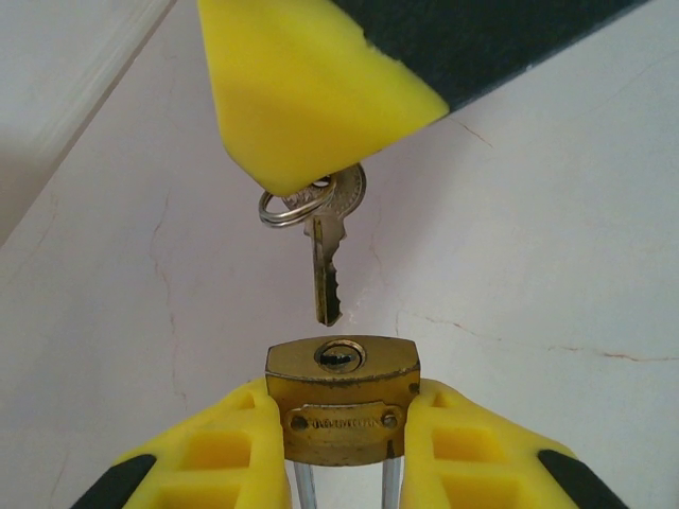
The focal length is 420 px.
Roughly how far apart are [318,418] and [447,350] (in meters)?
0.17

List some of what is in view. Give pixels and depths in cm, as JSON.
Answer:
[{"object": "padlock", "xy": [342, 408], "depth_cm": 8.0}, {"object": "key", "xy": [327, 265], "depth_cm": 8.6}, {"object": "keyway", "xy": [337, 358], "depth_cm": 8.8}]

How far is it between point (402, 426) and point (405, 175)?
0.24 metres

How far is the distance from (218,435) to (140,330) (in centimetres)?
29.4

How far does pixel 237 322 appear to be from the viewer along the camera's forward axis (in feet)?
0.96

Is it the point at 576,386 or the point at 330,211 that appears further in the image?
the point at 576,386

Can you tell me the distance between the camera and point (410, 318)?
0.803 ft

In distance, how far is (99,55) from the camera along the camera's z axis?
52.6 cm

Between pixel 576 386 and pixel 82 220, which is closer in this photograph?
pixel 576 386

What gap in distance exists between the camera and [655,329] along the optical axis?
0.20 metres

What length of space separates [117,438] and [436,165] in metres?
0.29

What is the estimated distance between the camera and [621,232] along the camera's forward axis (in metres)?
0.22

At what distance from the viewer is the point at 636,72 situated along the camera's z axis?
0.26m

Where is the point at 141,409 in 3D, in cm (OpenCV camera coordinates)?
(-14.1, 11.1, 29.4)

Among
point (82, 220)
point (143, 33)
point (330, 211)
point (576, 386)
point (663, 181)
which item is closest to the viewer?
point (330, 211)

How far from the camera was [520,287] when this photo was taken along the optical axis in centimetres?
22.7

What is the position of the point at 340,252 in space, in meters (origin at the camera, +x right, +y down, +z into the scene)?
(0.000, -0.001, 0.284)

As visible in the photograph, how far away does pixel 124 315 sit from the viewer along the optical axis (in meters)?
0.34
